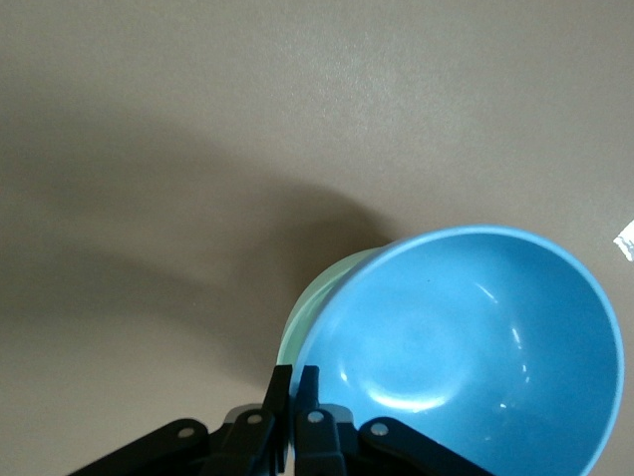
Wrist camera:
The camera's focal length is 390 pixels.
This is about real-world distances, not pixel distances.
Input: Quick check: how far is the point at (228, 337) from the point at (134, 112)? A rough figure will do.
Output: 145 millimetres.
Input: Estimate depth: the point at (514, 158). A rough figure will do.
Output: 250 millimetres.
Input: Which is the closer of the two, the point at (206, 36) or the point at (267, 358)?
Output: The point at (206, 36).
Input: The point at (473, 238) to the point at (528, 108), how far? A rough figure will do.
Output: 146 millimetres.
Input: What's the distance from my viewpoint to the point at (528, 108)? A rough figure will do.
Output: 242 millimetres.
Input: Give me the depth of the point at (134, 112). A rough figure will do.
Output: 202 millimetres.
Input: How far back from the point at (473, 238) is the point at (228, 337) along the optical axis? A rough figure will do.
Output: 105 millimetres.
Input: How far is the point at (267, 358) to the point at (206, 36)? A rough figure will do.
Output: 197 millimetres.
